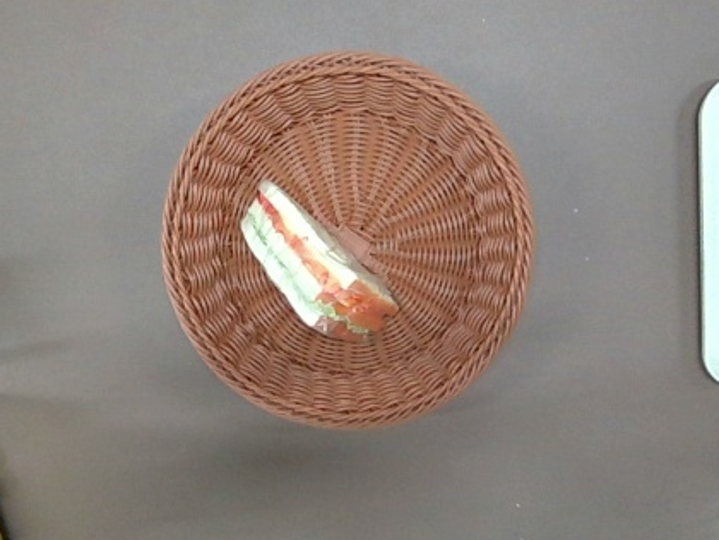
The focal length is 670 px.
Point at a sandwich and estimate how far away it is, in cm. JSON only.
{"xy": [314, 264], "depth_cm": 47.1}
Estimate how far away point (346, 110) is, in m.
0.536
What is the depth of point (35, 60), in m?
0.546
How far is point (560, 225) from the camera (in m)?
0.567
